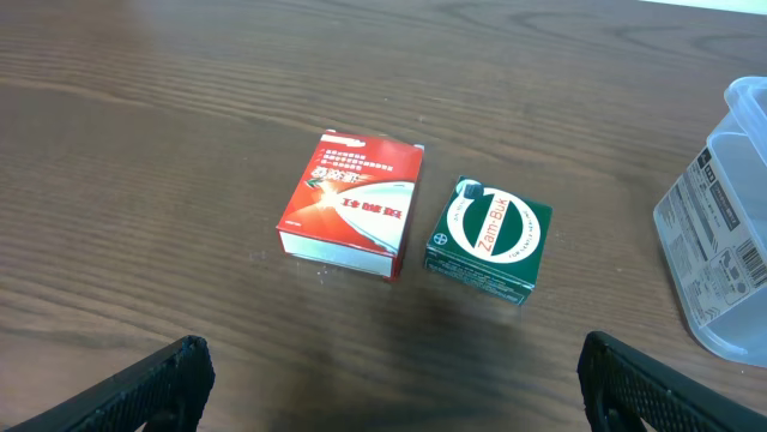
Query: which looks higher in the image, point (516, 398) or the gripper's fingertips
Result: the gripper's fingertips
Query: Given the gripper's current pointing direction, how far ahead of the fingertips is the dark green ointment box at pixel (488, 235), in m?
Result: roughly 0.128 metres
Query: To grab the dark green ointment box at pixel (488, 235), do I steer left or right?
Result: right
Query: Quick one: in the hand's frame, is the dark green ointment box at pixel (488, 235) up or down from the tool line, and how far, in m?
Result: down by 0.037 metres
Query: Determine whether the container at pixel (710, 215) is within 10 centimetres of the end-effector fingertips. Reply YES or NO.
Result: NO
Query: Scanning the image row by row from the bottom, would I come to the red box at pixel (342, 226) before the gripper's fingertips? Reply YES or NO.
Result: NO
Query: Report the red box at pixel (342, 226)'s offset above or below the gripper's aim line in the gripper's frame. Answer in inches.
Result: down by 1.2 inches
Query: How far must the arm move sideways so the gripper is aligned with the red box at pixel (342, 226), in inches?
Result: left by 1.0 inches
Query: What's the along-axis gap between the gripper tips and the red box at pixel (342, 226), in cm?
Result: roughly 12.7 centimetres
